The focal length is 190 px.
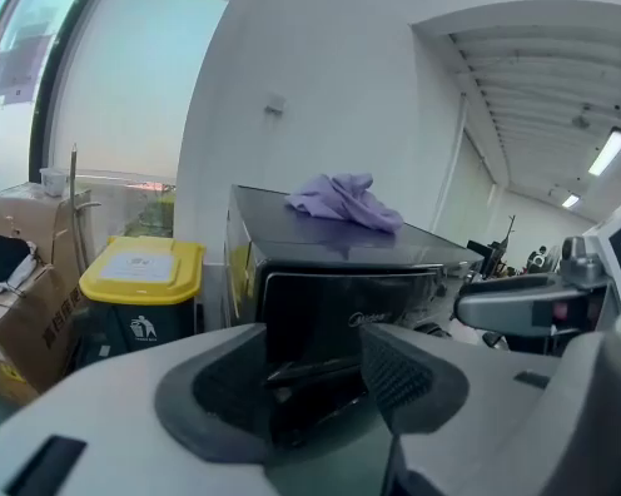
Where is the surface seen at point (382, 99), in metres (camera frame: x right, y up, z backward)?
(0.470, 0.955, -0.967)

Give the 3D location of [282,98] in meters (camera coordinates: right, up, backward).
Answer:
(-0.133, 0.698, -0.724)

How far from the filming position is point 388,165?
1220mm

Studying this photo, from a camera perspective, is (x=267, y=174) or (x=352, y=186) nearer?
(x=352, y=186)

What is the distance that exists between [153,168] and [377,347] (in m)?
1.183

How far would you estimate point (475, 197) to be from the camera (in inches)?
111.15

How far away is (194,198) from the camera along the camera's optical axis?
2.383 ft

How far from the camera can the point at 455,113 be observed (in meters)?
1.440

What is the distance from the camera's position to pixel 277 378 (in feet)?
0.546

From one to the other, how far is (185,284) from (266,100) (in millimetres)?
818

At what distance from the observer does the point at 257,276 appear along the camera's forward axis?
0.440 ft

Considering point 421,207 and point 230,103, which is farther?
point 421,207

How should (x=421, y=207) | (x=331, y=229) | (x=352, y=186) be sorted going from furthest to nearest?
(x=421, y=207) > (x=352, y=186) > (x=331, y=229)

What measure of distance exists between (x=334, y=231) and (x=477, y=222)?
492.7 cm

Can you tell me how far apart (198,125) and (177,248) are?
50.3 centimetres

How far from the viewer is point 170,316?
47.0 centimetres

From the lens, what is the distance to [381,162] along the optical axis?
3.844 feet

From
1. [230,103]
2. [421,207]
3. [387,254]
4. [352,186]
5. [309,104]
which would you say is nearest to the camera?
[387,254]

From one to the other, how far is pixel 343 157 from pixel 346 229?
0.893 meters

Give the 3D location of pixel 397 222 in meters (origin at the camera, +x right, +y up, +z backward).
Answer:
(0.173, 0.050, -0.353)

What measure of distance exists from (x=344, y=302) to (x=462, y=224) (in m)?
3.838

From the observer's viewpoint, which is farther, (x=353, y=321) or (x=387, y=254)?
(x=387, y=254)

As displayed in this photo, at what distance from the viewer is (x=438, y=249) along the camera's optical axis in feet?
1.027
